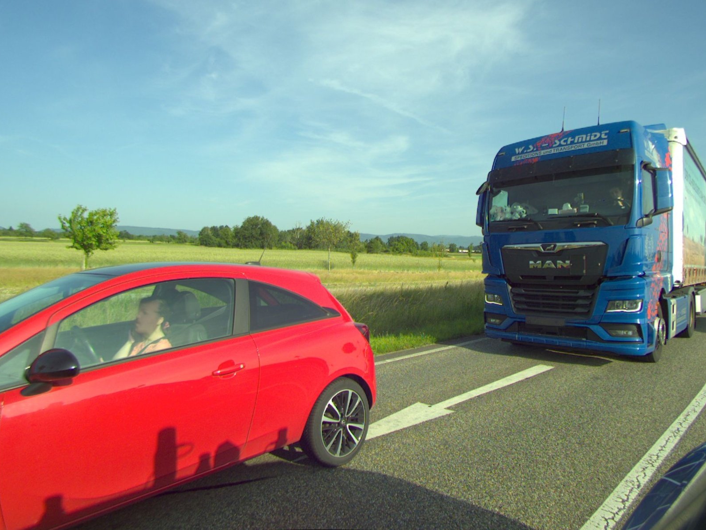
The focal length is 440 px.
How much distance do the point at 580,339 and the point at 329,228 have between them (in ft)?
86.0

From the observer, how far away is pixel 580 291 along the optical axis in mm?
6869

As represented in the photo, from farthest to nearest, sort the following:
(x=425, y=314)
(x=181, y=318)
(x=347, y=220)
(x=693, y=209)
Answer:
(x=347, y=220) > (x=425, y=314) > (x=693, y=209) > (x=181, y=318)

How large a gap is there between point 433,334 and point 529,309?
6.97 ft

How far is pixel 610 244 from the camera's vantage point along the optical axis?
6560 mm

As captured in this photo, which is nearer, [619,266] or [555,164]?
[619,266]

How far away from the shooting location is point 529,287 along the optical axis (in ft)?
24.5

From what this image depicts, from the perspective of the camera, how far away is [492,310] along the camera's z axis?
25.8 feet

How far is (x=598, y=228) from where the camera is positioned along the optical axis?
6.75m

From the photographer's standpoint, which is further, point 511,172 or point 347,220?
point 347,220

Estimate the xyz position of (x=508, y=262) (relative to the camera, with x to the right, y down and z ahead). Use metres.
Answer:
(2.61, -0.05, 7.59)

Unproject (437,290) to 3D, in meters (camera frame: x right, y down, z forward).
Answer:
(3.71, 1.11, 19.86)

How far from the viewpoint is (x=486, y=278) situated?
7976 mm

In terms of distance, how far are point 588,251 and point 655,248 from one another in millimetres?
980

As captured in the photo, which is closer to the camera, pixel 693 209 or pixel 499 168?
pixel 499 168

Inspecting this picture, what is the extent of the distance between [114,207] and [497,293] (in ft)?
76.7

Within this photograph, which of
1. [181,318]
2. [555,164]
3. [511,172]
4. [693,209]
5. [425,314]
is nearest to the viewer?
[181,318]

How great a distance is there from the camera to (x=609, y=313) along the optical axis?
6.62 metres

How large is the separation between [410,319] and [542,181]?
15.1ft

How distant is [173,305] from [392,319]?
8912mm

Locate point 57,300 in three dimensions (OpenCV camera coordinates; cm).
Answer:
(-146, 17, 207)

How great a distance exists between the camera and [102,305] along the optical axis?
2206 mm

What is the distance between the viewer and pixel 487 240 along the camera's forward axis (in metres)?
7.93
